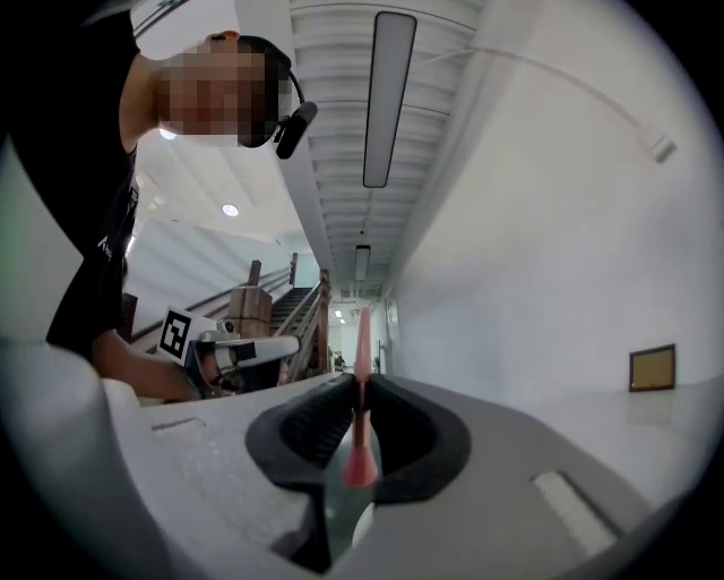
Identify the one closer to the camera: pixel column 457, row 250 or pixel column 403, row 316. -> pixel column 457, row 250
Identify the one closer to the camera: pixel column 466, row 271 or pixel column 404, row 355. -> pixel column 466, row 271
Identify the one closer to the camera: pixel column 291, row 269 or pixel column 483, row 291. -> pixel column 483, row 291
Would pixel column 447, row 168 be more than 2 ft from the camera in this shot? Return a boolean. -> true
